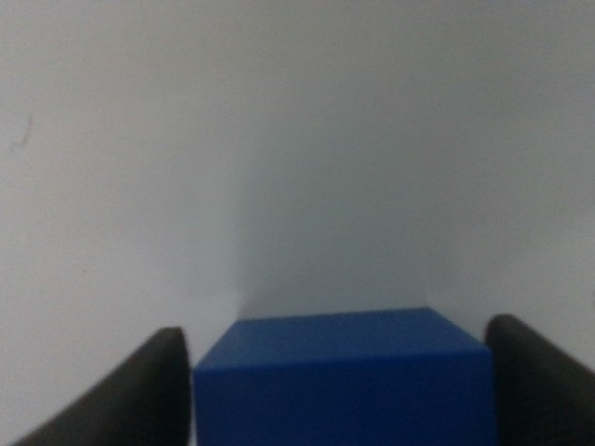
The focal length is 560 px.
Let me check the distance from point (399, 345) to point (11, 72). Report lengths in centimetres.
approximately 14 cm
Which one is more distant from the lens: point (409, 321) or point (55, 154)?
point (55, 154)
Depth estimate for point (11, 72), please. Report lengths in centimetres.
approximately 17 cm
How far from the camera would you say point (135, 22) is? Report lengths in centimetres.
approximately 17 cm
